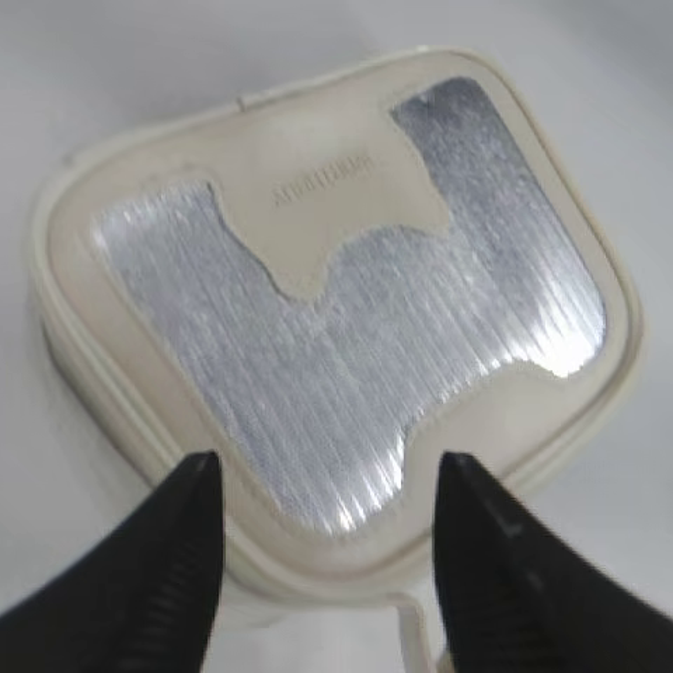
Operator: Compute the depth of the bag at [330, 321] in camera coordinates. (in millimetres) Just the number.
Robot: 206
